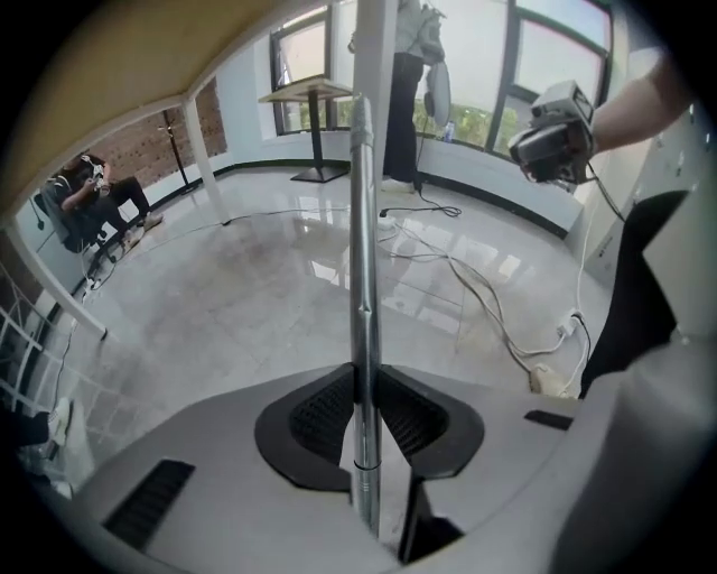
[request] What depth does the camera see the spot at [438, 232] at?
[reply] 72.9 cm.
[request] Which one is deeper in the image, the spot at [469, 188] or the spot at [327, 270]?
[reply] The spot at [469, 188] sits farther back.
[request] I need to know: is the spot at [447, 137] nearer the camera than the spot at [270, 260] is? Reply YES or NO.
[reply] NO
